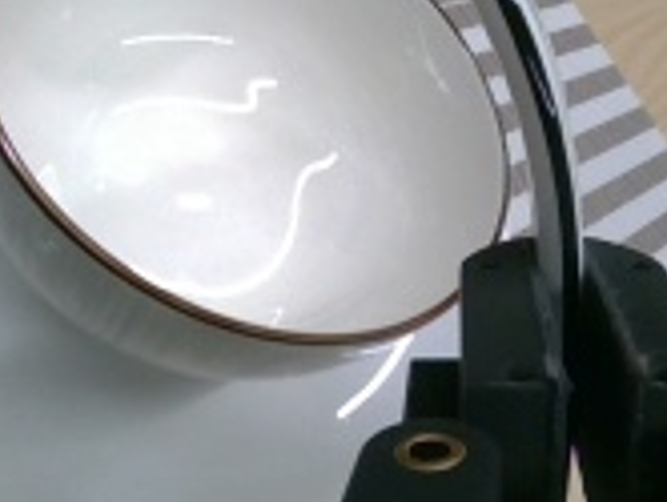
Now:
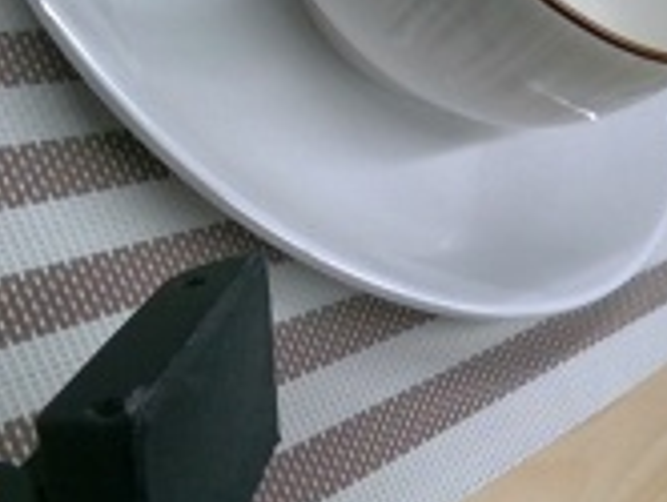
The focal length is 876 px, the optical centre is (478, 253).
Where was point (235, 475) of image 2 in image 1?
on the gripper
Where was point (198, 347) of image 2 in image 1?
on the gripper
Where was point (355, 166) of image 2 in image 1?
[133, 430]
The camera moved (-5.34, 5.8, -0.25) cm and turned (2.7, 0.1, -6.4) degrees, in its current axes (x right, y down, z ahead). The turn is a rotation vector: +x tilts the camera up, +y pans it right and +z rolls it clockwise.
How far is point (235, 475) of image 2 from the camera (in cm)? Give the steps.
Same point in image 1: it moves with the camera, so can't triangulate
Estimated depth ≈ 8.9 cm
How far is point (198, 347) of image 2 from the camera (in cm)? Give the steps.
Same point in image 1: it moves with the camera, so can't triangulate
Estimated depth ≈ 7.9 cm
